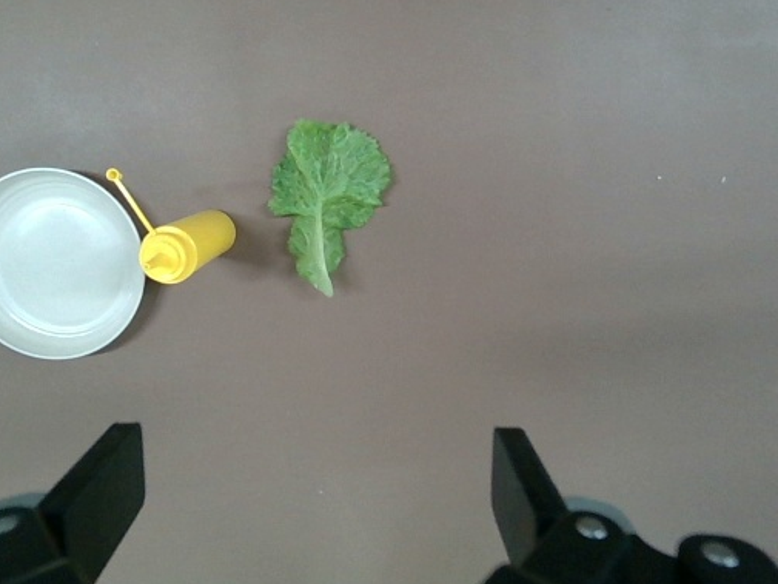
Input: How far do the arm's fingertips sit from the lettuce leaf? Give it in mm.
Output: around 438 mm
